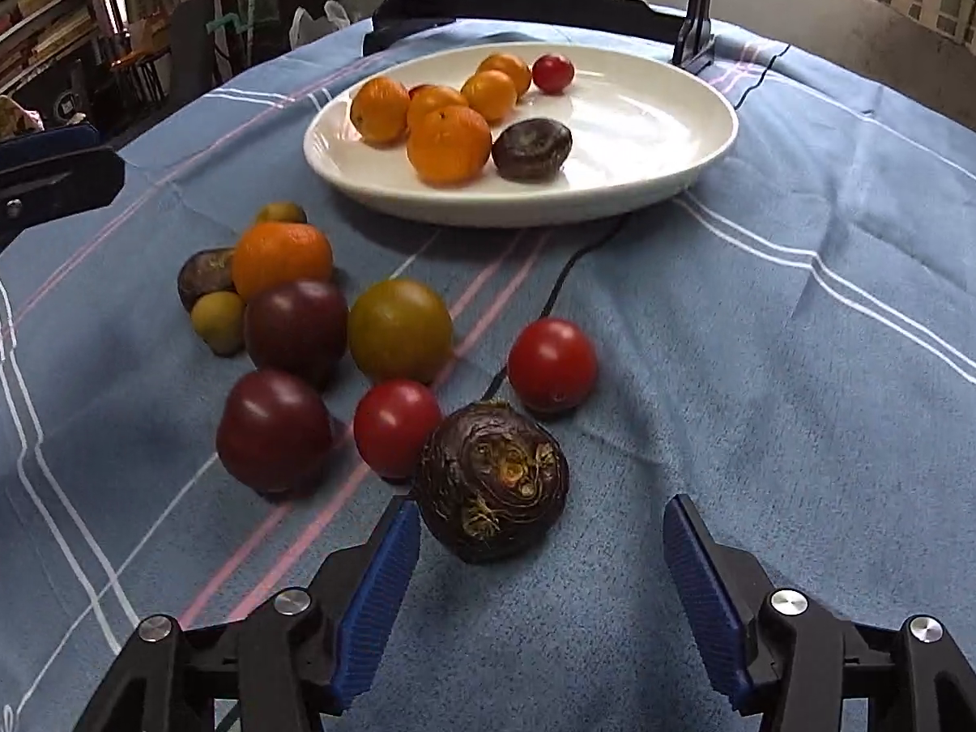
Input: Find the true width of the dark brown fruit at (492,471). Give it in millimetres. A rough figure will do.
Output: 41
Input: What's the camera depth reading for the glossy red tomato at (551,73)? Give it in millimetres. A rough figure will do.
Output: 311
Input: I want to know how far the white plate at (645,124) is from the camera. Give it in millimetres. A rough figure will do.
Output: 288
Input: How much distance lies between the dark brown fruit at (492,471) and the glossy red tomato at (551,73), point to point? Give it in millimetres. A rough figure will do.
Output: 305
